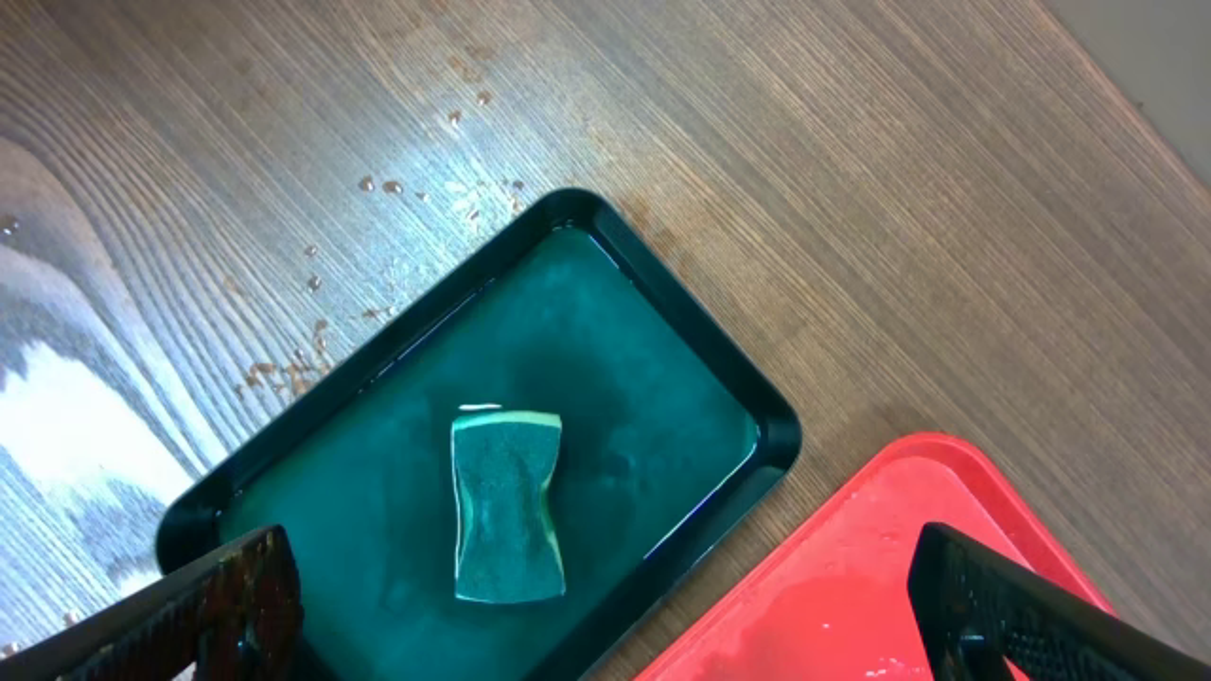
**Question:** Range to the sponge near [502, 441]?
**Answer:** Around 30.0 cm.

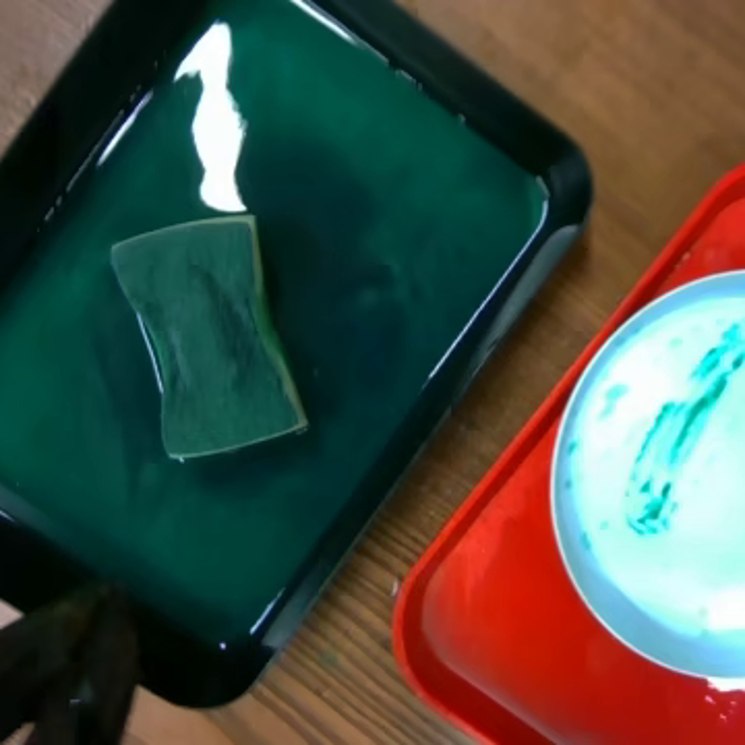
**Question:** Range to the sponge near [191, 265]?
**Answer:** Around 25.7 cm.

